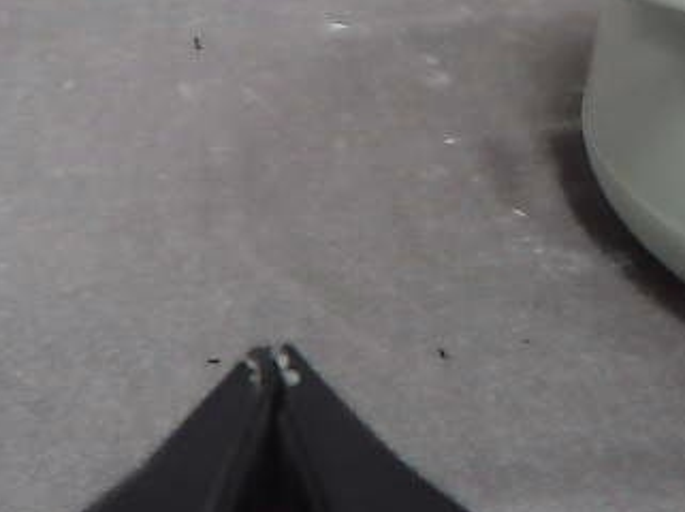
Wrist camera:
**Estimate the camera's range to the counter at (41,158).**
It's about 16.1 inches away.

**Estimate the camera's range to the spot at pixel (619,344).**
It's about 12.7 inches away.

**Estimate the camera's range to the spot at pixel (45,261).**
It's about 13.8 inches away.

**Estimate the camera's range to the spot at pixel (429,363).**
It's about 12.3 inches away.

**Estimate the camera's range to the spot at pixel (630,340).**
It's about 12.7 inches away.

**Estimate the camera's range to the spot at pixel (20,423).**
It's about 11.3 inches away.

